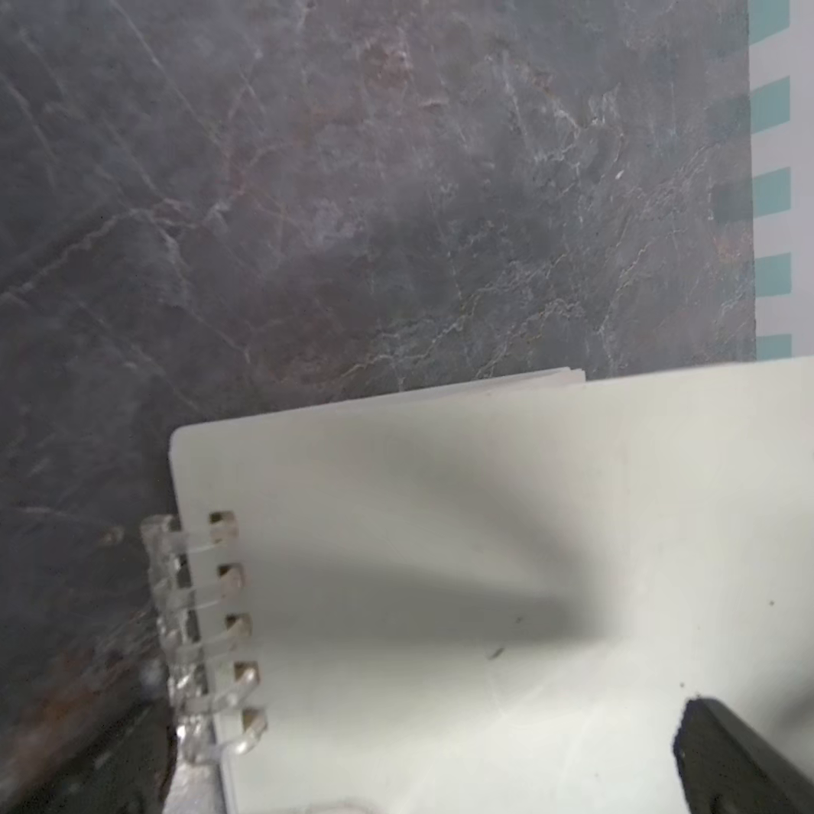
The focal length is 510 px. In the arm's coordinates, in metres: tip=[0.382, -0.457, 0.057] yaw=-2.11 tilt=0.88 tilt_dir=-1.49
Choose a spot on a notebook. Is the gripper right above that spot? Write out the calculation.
Notebook: pixel (458, 581)
Going straight down, the gripper lands at: (362, 703)
Offset right in the image: about 0.017 m
Offset up in the image: about 0.023 m
Image right, in the arm's axes = (cos(yaw), sin(yaw)) = (cos(-2.11), sin(-2.11)) = (-0.513, -0.858)
Image up, in the arm's axes = (-sin(yaw), cos(yaw)) = (0.858, -0.513)
Move = offset right * image right + offset up * image up = 0.017 * (-0.513, -0.858) + 0.023 * (0.858, -0.513) = (0.011, -0.026) m
New position = tip + move = (0.382, -0.457) + (0.011, -0.026) = (0.393, -0.483) m
Distance to move = sqrt(0.011^2 + (-0.026)^2) = 0.028 m
Lined up (within 0.02 m)? 0.028 >= 0.02, so no
